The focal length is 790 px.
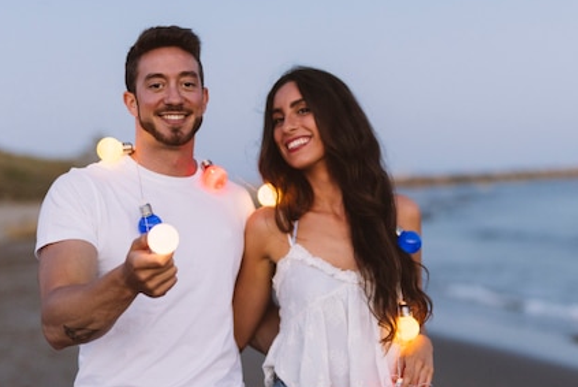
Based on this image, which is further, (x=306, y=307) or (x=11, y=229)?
(x=11, y=229)

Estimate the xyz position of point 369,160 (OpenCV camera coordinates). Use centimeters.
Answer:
(35, -14, 339)

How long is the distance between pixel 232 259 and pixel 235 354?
36cm

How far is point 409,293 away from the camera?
322 centimetres

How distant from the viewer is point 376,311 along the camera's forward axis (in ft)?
10.0

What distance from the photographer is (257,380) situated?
7.77 metres

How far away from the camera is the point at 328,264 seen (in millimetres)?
3126

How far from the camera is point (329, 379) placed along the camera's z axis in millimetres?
2961

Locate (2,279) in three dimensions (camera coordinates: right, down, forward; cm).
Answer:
(-525, 159, 1482)

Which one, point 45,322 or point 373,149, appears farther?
point 373,149

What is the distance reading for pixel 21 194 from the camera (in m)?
38.0

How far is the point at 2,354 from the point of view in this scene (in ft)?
29.1

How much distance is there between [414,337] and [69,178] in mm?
1410

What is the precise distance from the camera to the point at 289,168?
3417 mm

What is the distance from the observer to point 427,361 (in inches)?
120

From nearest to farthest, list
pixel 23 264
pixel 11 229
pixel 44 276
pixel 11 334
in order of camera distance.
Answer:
pixel 44 276 → pixel 11 334 → pixel 23 264 → pixel 11 229

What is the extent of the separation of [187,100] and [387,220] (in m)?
0.99

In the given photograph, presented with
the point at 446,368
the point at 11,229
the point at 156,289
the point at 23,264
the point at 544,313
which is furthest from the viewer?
the point at 11,229

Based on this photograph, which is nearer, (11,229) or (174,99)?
(174,99)

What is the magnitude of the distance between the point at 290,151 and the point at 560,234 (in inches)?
1043

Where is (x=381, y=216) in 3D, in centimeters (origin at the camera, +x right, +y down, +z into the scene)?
(40, 10, 336)

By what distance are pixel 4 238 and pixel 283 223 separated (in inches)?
861

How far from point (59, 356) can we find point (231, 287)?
21.1 feet
